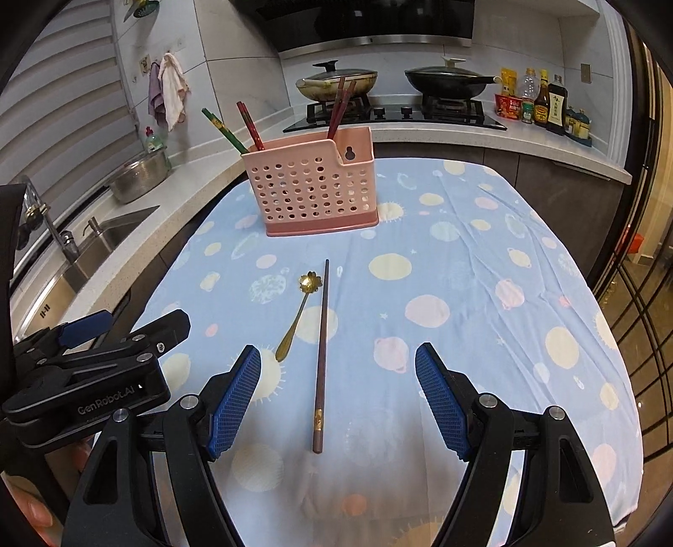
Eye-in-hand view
Give me the range from the camera to the spot at pixel x=318, y=448.
Options: 43 mm | 377 mm | 88 mm | 183 mm
183 mm
How far back from the lens is the spot at pixel x=202, y=334?
Options: 288 mm | 1329 mm | 479 mm | 798 mm
288 mm
For the spot at pixel x=413, y=109 and the spot at pixel x=260, y=285, how much farther from the camera is the first?
Options: 330 mm | 1089 mm | 732 mm | 492 mm
492 mm
What's the distance from my viewpoint to the spot at pixel x=477, y=343?
Options: 438 mm | 230 mm
230 mm
Give me the depth of the spot at pixel x=290, y=155.
Options: 539 mm | 932 mm | 180 mm | 311 mm
311 mm
How far is the spot at pixel x=202, y=334 located from the spot at pixel x=260, y=285?
Options: 217 mm | 46 mm | 21 mm | 100 mm
100 mm
At what distance from the camera does the spot at pixel x=241, y=220 appear?
Options: 468 mm | 332 mm | 662 mm
468 mm
